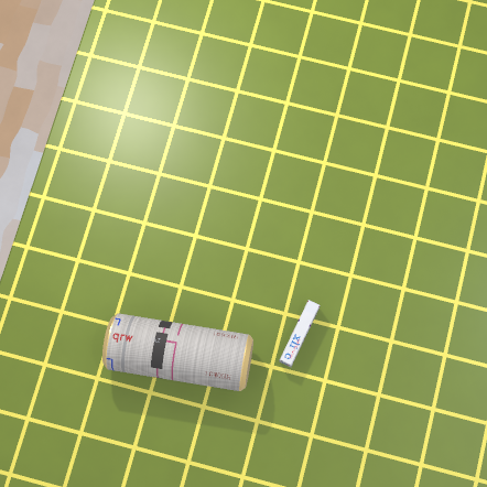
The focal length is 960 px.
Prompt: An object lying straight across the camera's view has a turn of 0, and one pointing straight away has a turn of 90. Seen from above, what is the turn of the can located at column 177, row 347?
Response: 10°

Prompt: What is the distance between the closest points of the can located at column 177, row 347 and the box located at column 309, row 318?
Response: 0.027 metres

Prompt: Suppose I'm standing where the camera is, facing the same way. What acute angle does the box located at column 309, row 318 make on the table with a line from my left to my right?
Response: 64°

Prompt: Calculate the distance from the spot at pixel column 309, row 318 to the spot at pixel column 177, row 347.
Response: 0.129 metres

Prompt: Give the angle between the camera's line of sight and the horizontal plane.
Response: 77°

